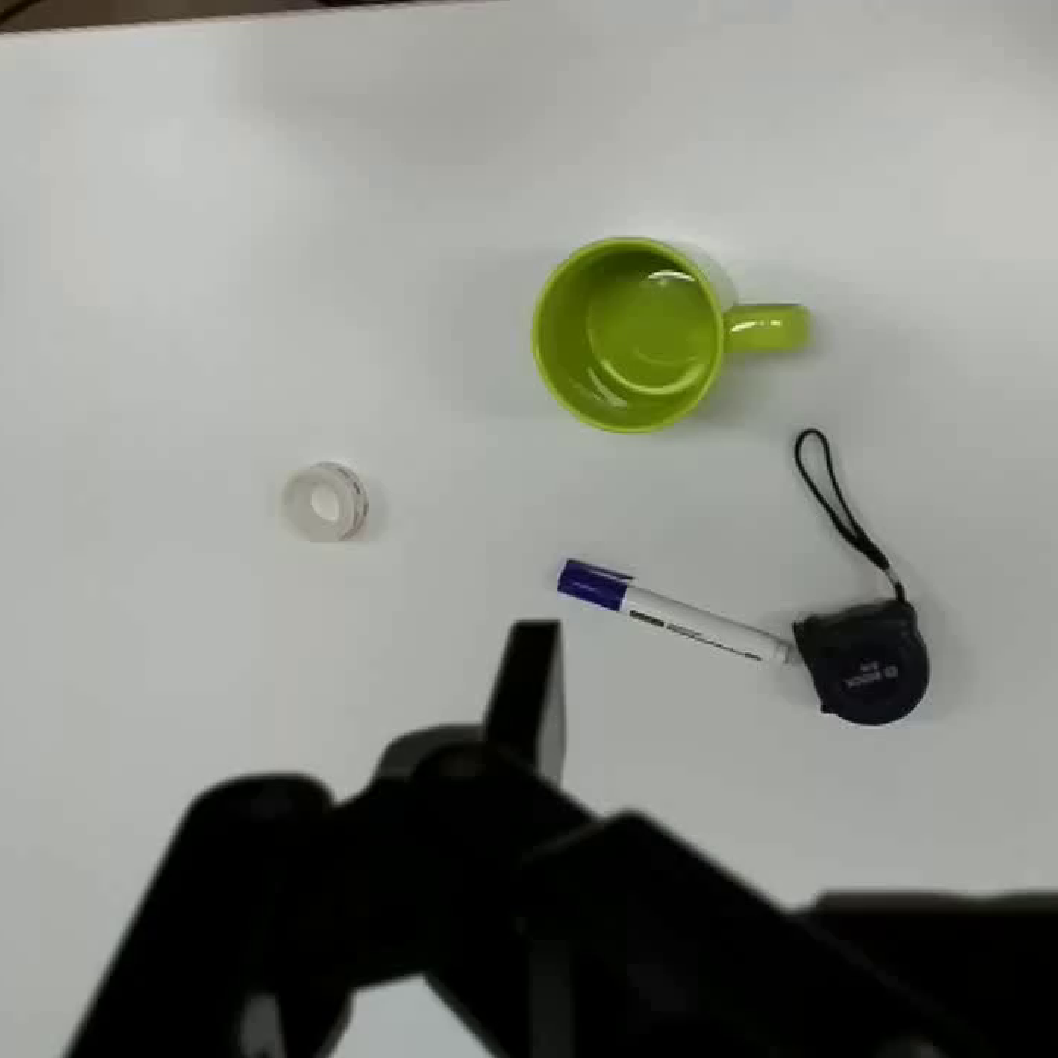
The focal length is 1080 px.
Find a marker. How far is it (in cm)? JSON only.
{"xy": [588, 582], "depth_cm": 59.2}
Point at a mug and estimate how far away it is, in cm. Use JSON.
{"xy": [641, 321], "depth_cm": 56.0}
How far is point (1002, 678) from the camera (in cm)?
58.6
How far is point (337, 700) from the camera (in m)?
0.647
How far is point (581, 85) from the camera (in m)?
0.536
